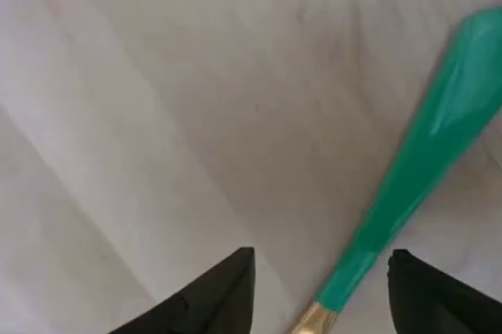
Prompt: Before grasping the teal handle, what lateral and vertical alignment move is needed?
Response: 1.8 in right, 2.3 in up

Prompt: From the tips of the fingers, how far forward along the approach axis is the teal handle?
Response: Approximately 0.5 in

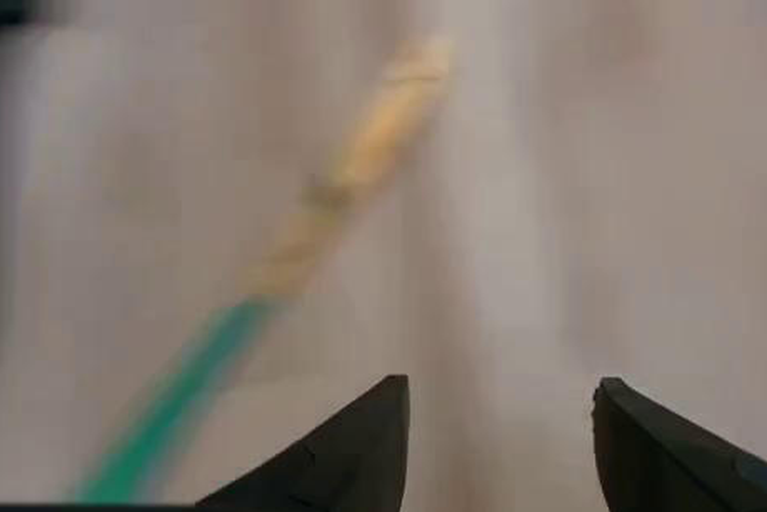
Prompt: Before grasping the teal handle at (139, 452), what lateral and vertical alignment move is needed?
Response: 4.7 in left, 2.3 in down

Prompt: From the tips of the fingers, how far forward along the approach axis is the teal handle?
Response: Approximately 2.3 in

